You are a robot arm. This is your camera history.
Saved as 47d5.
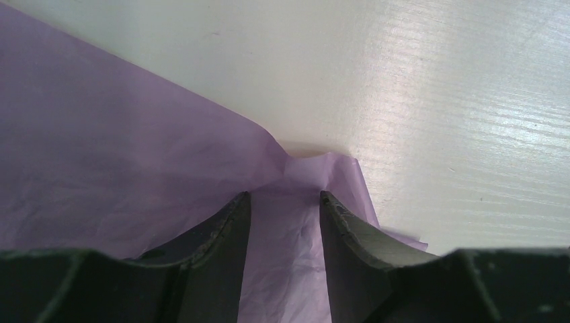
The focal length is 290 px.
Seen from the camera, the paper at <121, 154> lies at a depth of 0.14 m.
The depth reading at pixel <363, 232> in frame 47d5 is 0.09 m.
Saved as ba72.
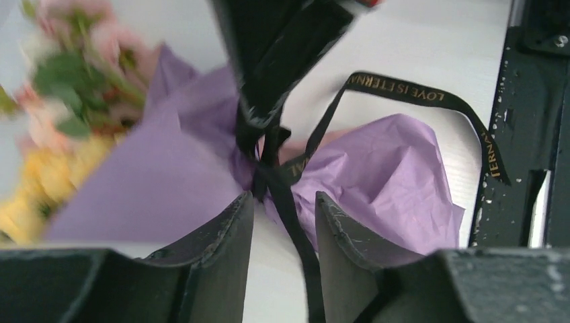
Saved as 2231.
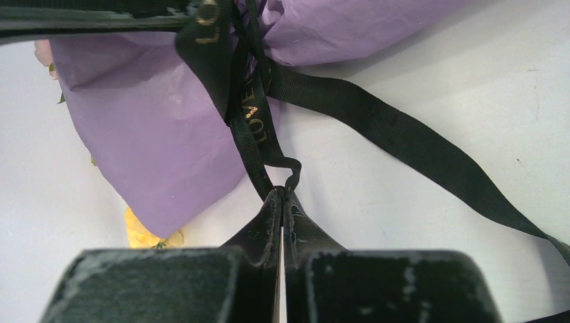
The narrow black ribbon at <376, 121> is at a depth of 0.16 m.
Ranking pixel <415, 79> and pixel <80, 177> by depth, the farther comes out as pixel <80, 177>.
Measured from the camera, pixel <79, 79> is 0.16 m away.
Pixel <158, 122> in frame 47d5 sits 0.13 m from the camera.
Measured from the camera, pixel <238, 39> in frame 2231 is 0.14 m away.
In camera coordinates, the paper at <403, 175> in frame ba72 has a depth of 0.26 m.
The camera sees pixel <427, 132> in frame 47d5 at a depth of 0.15 m.
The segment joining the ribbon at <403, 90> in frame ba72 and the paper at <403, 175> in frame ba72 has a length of 0.12 m.
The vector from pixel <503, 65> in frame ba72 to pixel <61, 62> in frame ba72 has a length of 0.51 m.
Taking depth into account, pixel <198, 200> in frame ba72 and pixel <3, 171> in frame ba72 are 0.32 m apart.
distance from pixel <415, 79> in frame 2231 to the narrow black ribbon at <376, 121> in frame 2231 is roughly 0.03 m
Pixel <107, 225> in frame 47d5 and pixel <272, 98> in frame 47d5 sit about 0.11 m from each other.
